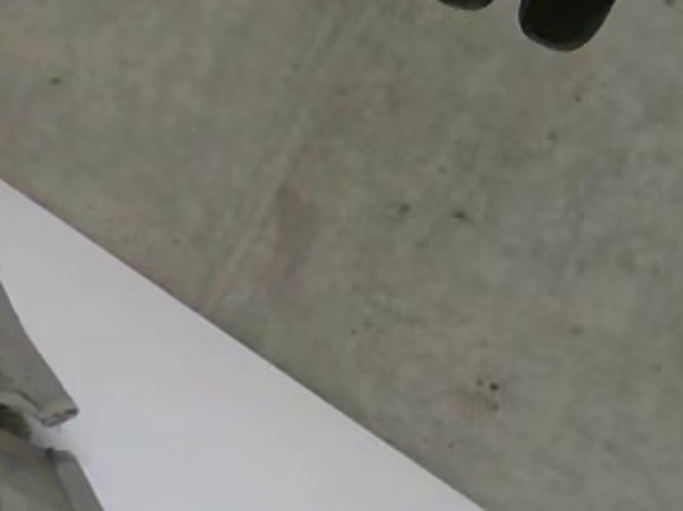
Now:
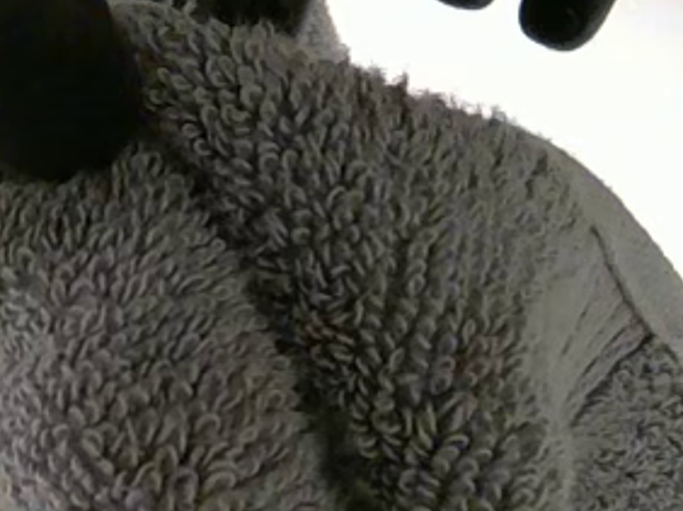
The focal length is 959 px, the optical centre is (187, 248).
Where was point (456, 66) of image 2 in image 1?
out of view
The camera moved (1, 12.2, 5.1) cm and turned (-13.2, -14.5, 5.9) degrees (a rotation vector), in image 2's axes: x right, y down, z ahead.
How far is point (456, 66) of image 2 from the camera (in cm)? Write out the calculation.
Same point in image 1: out of view, so can't triangulate
Estimated depth ≈ 45.7 cm
